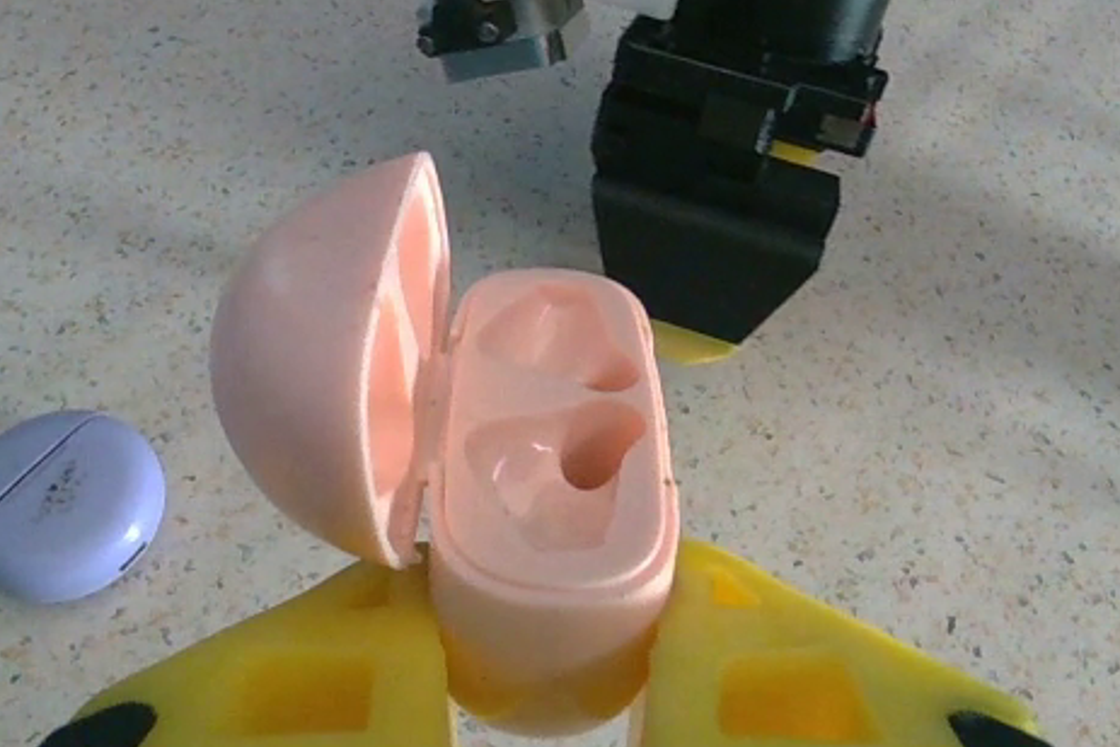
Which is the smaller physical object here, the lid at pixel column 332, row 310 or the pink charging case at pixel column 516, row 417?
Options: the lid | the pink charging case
the lid
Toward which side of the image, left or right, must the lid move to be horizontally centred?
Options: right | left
right
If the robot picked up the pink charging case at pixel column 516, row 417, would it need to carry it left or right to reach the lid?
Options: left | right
left
